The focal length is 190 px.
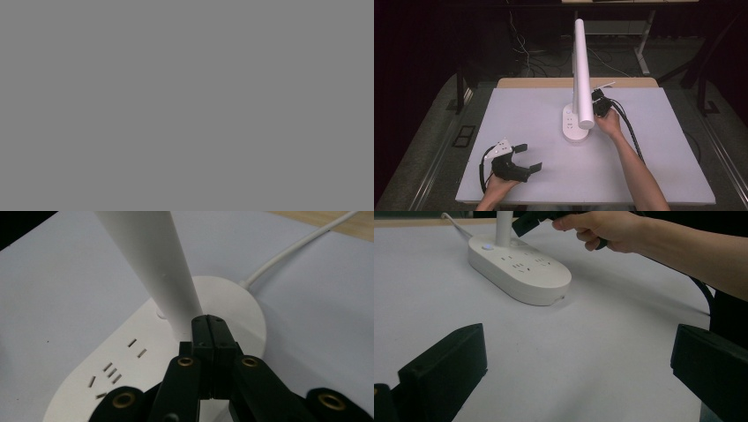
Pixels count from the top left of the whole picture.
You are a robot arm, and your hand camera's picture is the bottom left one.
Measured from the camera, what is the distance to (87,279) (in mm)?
242

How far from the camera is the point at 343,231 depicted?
18.5 centimetres

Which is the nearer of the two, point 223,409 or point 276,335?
point 223,409

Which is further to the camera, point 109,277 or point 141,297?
point 109,277

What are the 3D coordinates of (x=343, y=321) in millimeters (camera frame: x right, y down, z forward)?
(119, 4, 145)

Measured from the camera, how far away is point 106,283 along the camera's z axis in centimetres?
23.0

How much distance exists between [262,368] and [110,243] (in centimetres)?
27.1

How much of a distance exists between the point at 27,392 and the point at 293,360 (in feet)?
0.782

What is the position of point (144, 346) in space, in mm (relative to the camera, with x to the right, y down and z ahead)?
(-31, 22, 140)

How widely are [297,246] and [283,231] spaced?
3.0 centimetres

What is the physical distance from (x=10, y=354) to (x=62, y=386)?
126 mm

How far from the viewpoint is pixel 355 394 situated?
122 mm

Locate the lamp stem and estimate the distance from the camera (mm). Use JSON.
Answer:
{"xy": [154, 264], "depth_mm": 71}

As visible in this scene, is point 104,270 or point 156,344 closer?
point 156,344

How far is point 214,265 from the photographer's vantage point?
7.96 inches

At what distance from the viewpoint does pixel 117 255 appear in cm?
25.1

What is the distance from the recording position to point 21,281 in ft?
0.908

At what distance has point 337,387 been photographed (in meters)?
0.126
